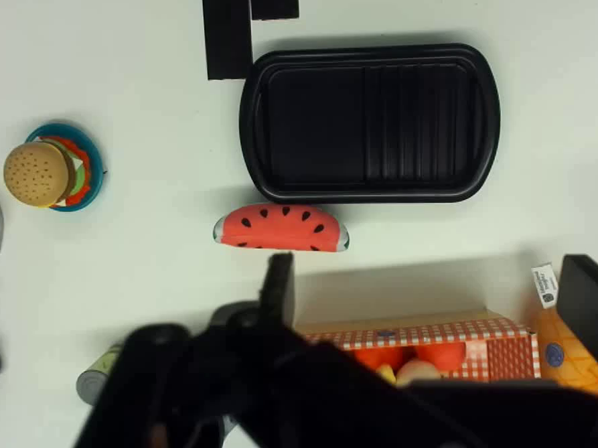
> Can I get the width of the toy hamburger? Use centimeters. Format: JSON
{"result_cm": 9.6}
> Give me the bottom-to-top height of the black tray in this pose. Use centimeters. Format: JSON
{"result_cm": 2.8}
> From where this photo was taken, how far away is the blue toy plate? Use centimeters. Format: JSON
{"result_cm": 54.4}
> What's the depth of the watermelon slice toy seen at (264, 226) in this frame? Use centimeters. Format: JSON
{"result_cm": 50.1}
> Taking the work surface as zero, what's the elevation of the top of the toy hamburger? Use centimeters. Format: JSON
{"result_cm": 7.2}
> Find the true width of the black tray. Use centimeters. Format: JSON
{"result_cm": 15.5}
